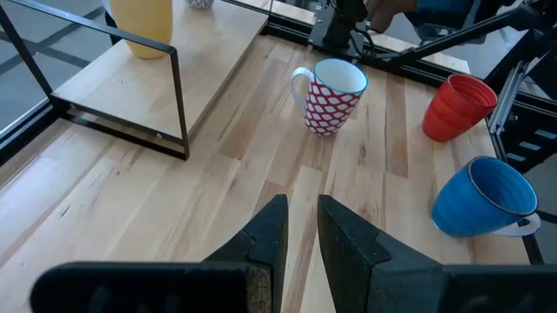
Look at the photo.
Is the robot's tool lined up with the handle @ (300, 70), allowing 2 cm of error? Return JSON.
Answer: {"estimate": false}
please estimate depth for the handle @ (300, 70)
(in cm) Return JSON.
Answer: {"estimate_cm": 43.9}
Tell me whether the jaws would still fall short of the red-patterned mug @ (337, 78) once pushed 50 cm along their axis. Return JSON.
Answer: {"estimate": false}
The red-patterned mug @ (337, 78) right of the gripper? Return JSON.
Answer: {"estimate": true}
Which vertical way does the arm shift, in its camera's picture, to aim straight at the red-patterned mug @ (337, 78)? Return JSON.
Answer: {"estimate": "up"}
